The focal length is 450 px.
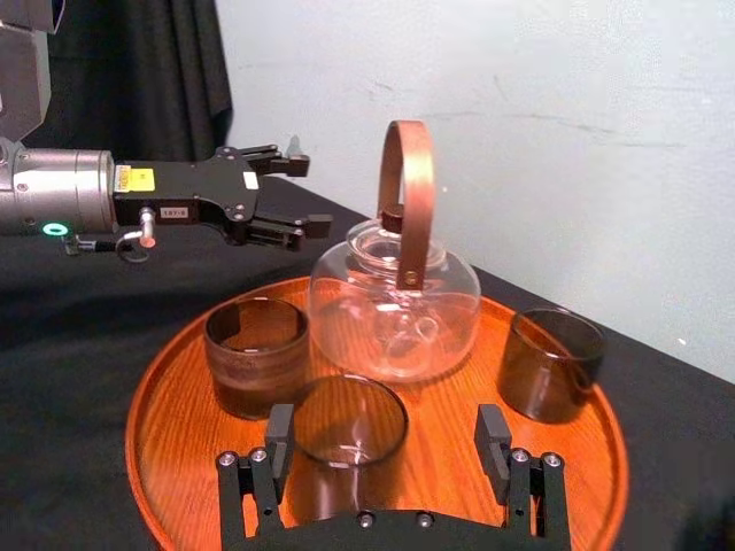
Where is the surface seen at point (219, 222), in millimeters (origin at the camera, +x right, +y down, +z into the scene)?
(-111, -45, 335)

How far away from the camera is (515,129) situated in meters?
0.476

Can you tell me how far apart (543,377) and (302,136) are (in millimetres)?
613

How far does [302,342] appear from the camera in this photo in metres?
0.299

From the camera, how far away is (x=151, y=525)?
0.222 meters

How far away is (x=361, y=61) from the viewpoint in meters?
0.624

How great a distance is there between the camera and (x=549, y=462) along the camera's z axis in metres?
0.148

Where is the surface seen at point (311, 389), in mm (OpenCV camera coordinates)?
(-34, 62, 263)

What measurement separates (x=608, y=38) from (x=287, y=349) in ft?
1.237

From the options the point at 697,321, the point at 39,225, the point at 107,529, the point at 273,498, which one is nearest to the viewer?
the point at 273,498

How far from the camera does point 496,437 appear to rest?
15.9 centimetres

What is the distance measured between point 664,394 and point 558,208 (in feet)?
0.657

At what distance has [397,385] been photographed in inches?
13.73

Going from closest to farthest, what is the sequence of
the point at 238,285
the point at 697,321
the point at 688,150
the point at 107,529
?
the point at 107,529 → the point at 688,150 → the point at 697,321 → the point at 238,285

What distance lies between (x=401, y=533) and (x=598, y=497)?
0.667ft

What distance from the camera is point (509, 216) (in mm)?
508

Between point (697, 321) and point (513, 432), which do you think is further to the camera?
point (697, 321)

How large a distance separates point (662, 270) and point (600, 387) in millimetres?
130

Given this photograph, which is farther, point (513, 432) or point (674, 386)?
point (674, 386)

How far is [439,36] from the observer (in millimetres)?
518

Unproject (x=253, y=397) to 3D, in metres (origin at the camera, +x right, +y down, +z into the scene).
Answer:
(-0.077, 0.076, 0.296)

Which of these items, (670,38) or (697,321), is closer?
(670,38)

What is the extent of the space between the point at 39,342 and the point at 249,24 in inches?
26.76
